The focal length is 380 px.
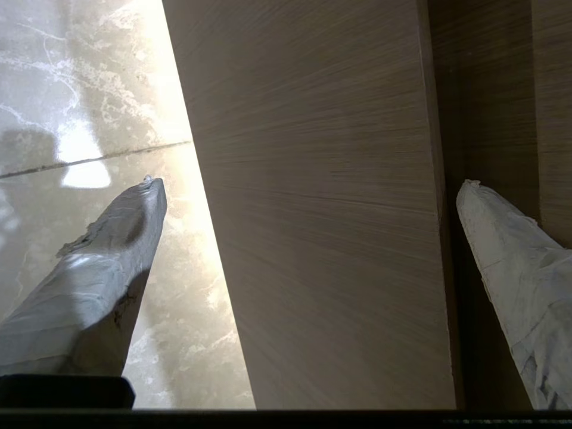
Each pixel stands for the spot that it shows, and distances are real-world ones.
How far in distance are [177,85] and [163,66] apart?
0.098 ft

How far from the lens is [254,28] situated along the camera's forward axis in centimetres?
19.1

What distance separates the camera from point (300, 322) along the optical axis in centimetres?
23.7

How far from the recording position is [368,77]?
129 mm

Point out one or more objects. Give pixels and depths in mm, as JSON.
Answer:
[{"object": "lit floor", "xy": [18, 119], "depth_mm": 458}]

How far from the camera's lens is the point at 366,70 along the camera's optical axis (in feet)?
0.423

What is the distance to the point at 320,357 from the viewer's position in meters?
0.227

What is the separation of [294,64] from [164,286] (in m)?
0.462

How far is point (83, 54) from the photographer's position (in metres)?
0.484

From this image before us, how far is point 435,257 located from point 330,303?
3.30 inches

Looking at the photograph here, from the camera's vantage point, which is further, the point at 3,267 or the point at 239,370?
the point at 239,370

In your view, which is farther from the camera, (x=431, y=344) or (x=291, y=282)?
(x=291, y=282)

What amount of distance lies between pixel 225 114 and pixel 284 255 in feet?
0.327

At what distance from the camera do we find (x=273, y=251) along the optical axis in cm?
24.2

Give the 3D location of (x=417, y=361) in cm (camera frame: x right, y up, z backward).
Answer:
(5.1, -5.7, -14.8)

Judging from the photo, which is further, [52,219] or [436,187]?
[52,219]

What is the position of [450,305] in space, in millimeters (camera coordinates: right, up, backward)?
(55, -30, -129)

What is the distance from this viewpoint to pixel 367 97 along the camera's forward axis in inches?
5.20
